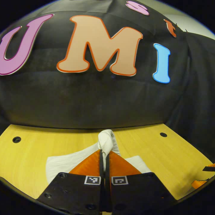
[request] How much more distant than pixel (35, 117) is pixel (164, 56)? Reply in plain English.
[reply] It's 7.1 centimeters farther away.
[request] how far away is pixel (48, 113) from the camera in this shot
Reply in plain English.
[reply] Estimated at 37.0 centimeters.
[request] Let me check the distance from pixel (87, 39) to pixel (35, 117). Reply in plain English.
[reply] Best guess: 44.3 centimeters.
[request] Which is closer: the table at (41, 149), pixel (77, 133)? Reply in plain English.
[reply] Going with the table at (41, 149).
[request] Range to pixel (159, 51)? Reply in plain English.
[reply] Depth: 41.0 centimeters.
